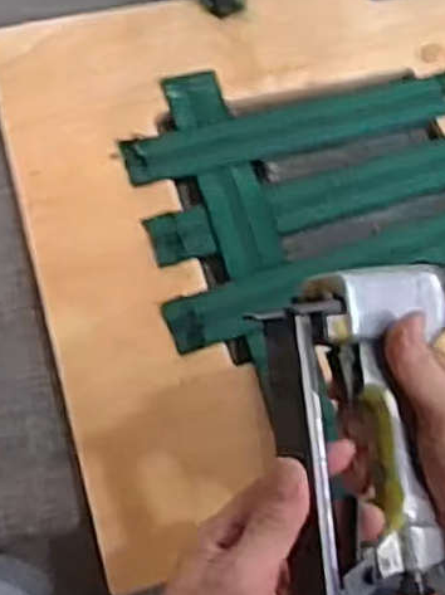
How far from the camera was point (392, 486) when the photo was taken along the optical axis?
0.484m

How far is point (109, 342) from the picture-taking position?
26.25 inches

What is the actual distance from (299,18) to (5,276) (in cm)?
34.2

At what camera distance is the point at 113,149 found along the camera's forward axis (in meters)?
0.732

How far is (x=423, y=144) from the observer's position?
736 mm

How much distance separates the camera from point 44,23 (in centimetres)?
80.1

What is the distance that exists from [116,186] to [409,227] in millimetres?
241

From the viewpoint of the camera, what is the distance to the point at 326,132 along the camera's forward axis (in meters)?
0.742

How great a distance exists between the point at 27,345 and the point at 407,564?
1.106 ft

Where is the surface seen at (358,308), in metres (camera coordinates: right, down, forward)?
(0.073, 0.006, 0.461)

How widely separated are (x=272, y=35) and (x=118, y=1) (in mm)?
153

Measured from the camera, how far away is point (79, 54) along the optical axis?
30.66 inches

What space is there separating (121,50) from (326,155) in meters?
0.207

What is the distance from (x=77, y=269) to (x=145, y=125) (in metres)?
0.143

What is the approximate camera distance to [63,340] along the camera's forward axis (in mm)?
664

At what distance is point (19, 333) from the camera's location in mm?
685

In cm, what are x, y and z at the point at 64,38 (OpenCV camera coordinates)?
(-13.8, -23.0, 78.7)

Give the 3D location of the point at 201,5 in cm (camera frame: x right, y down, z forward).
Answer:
(-1.9, -26.9, 80.2)
